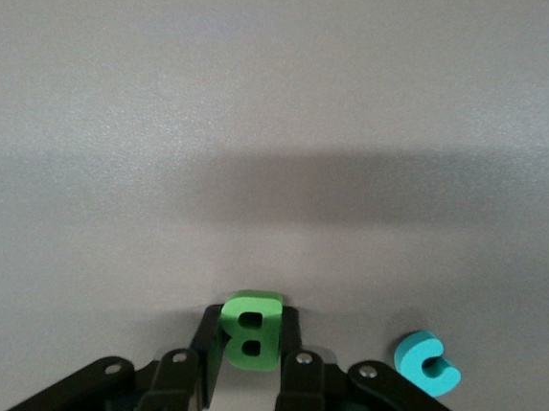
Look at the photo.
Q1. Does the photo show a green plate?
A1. nope

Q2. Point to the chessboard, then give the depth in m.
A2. not in this picture

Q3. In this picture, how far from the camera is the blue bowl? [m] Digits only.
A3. not in frame

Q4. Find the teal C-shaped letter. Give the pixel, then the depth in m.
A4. [426, 363], 0.159 metres

